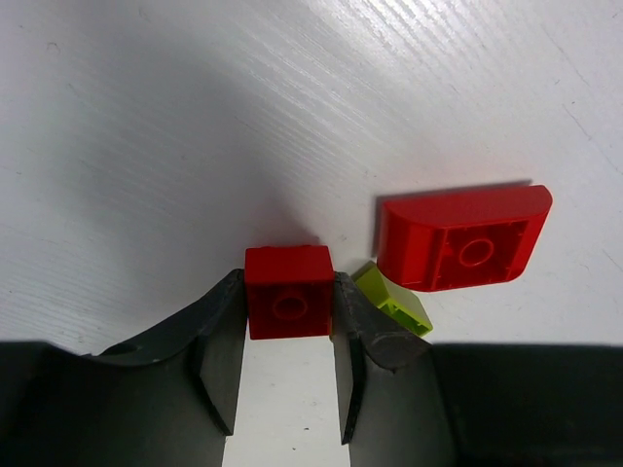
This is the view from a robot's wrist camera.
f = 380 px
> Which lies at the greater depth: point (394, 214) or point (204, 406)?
The more distant is point (394, 214).
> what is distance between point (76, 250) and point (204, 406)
Estimated: 9.0 cm.
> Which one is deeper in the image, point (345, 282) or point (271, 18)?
Farther: point (345, 282)
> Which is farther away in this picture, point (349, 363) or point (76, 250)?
The more distant is point (76, 250).
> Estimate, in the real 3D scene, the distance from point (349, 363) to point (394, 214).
I get 6.4 cm.
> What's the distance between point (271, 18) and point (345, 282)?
They're about 8.2 cm apart.
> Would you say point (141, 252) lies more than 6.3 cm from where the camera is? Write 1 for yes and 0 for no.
1
